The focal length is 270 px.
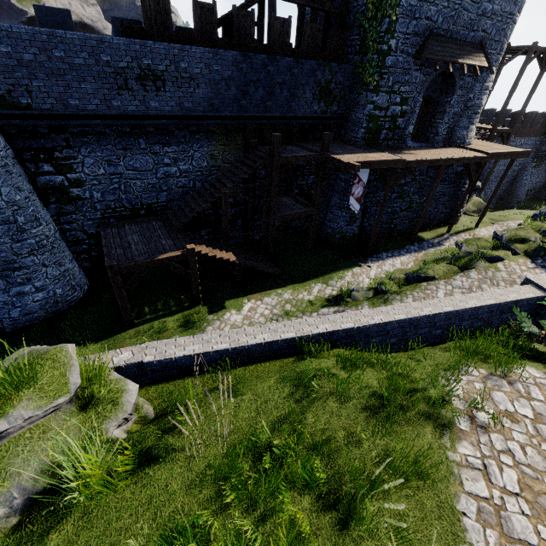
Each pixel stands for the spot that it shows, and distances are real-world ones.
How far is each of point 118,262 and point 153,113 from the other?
275 inches

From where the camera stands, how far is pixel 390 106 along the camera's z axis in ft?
52.3

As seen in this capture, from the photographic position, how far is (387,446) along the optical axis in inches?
172

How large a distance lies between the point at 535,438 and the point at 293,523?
434 cm

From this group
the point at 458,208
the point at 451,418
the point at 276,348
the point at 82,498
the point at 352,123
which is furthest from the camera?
the point at 458,208

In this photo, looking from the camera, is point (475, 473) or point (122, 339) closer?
point (475, 473)

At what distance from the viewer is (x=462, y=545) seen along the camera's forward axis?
346 centimetres

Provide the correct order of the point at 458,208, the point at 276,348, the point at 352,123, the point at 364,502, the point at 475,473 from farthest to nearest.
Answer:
the point at 458,208
the point at 352,123
the point at 276,348
the point at 475,473
the point at 364,502

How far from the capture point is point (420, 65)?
14.4 metres

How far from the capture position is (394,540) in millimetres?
3449

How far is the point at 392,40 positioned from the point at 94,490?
1994cm

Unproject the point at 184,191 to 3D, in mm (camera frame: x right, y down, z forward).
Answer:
(-4953, -4570, 15312)

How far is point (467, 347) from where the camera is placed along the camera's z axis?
6484 mm

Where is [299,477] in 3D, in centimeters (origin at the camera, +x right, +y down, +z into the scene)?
(38, 288, 384)

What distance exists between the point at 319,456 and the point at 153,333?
947 cm

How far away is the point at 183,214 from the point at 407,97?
578 inches

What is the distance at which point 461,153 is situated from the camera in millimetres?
17781

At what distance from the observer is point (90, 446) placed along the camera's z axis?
3.67 metres

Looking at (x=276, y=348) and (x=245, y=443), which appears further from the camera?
(x=276, y=348)

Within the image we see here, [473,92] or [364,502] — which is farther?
[473,92]

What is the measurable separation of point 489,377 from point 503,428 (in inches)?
54.4

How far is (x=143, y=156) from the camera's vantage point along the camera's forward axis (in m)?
13.4

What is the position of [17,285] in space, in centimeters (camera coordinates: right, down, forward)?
(-1032, 50, 1102)
